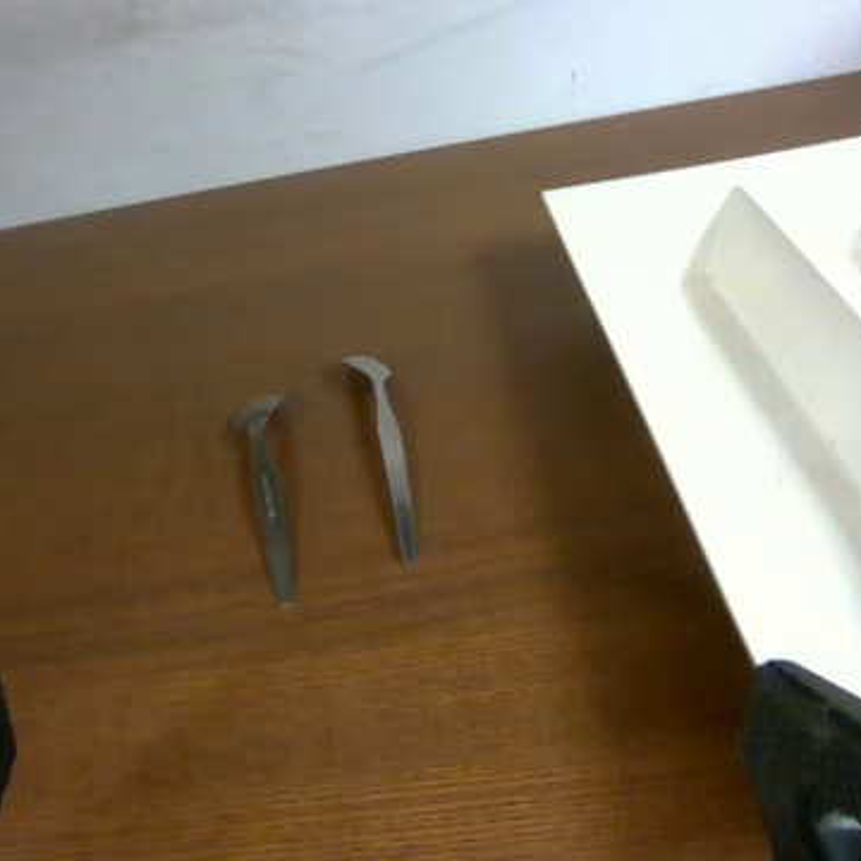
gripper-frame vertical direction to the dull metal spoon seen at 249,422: down
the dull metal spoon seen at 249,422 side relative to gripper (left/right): left
